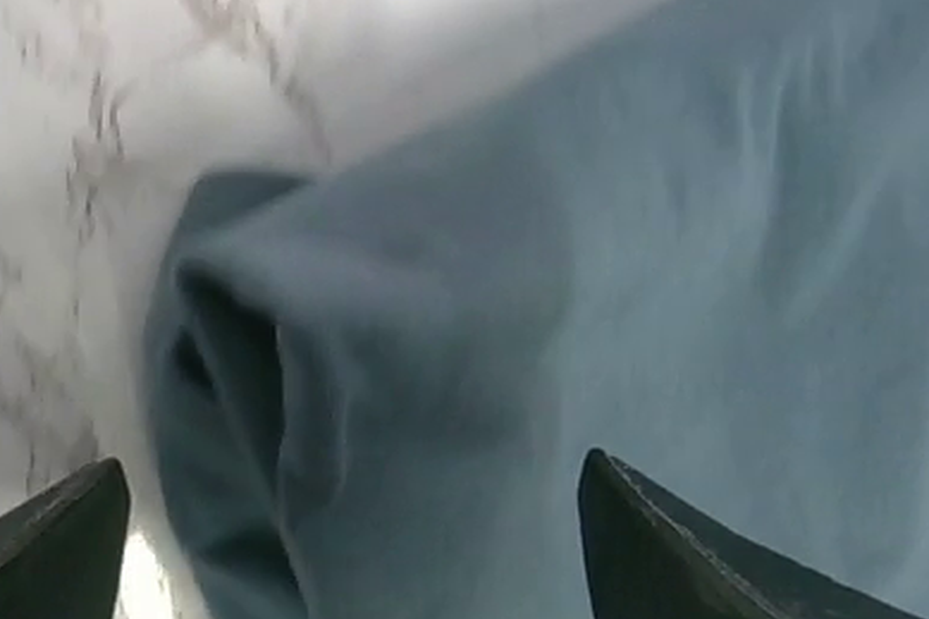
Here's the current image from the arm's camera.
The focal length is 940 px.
lateral correction for the blue-grey cloth at (736, 254) - right
forward distance from the jaw tips along the gripper's pointing direction to the blue-grey cloth at (736, 254) - 7.3 cm
